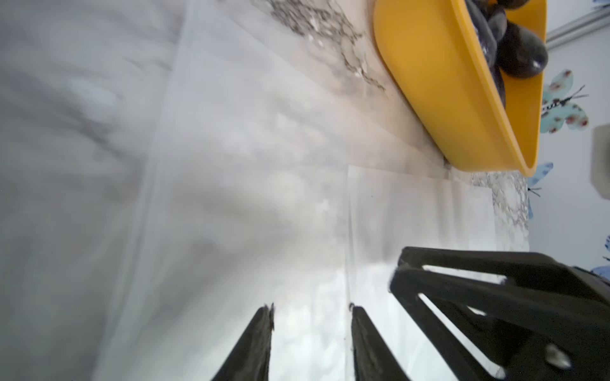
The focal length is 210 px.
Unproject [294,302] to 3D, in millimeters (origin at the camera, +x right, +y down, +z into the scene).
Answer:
(-9, 65, 138)

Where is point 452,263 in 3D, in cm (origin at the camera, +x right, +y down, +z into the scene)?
(7.9, 3.5, 11.7)

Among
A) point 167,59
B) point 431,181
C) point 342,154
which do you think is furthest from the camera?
point 431,181

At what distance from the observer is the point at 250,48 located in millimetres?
127

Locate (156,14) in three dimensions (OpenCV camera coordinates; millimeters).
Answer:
(-71, -79, 100)

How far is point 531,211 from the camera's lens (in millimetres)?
562

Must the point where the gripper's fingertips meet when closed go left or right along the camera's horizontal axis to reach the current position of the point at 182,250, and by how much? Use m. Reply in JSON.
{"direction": "left", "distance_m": 0.061}

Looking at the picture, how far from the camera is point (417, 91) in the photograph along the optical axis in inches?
7.82

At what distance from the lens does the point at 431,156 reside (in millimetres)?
252

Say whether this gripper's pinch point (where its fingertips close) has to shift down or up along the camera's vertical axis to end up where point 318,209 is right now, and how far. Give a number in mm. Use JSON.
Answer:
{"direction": "up", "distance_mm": 40}

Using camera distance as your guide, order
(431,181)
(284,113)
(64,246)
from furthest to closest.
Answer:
1. (431,181)
2. (284,113)
3. (64,246)

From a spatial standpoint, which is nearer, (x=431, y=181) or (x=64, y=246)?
(x=64, y=246)

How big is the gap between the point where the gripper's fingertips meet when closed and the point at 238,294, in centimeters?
4.4

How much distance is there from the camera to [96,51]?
0.088 m

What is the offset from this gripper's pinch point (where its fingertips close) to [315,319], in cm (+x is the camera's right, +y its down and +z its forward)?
(0.5, 3.0, 5.1)

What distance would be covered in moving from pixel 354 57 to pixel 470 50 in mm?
81

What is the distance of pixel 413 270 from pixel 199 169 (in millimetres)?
123

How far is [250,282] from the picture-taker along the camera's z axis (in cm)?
12.2

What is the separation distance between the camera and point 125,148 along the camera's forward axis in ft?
0.303

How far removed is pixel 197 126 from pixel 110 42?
44mm

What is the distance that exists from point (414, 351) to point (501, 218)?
0.332 metres

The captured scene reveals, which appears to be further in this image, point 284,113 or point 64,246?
point 284,113

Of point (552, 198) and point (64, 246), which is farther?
point (552, 198)

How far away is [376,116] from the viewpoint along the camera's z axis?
0.194 metres

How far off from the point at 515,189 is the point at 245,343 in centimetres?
62.4

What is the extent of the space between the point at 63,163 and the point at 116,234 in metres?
0.031

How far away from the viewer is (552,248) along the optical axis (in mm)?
526
